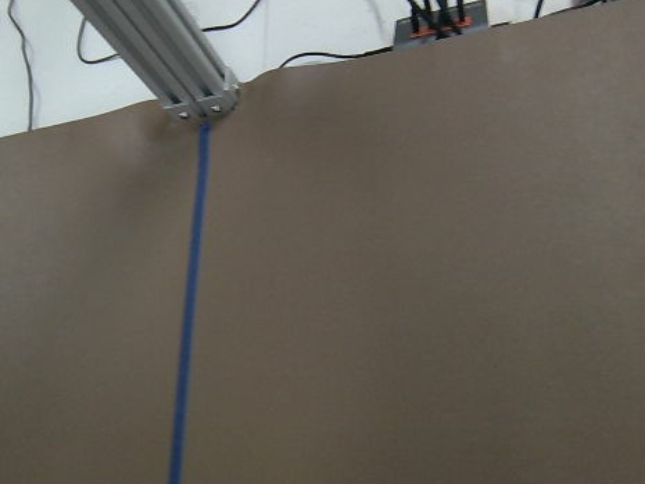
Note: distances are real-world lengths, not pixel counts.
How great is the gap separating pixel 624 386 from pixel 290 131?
0.327m

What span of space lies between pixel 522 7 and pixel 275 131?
11.44 inches

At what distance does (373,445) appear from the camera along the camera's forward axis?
0.442m

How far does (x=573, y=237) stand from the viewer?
457 mm

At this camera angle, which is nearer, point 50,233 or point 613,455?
point 613,455

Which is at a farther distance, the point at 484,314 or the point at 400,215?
the point at 400,215

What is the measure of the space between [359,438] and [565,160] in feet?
0.824

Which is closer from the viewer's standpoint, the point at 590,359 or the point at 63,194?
the point at 590,359

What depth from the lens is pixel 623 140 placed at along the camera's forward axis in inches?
18.60

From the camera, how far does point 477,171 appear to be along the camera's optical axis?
49.7cm

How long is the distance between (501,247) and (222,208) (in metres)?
0.235

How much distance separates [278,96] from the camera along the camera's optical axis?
0.583m

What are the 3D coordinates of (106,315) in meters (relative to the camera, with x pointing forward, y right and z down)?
(0.551, -0.190, 0.065)

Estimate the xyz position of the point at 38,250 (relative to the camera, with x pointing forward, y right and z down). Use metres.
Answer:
(0.604, -0.274, 0.008)

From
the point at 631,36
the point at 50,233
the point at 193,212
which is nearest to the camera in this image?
the point at 631,36

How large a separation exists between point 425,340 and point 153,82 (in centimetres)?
31.7

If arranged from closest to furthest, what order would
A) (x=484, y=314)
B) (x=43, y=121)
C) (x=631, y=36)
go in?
(x=484, y=314) < (x=631, y=36) < (x=43, y=121)

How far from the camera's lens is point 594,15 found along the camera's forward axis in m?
0.517

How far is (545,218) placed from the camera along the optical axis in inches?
18.41

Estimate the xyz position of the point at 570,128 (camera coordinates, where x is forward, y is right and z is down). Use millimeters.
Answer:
(488, 183, -84)

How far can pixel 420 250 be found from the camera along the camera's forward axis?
486 millimetres

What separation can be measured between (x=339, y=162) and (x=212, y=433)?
0.240 metres

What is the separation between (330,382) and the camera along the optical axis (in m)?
0.469
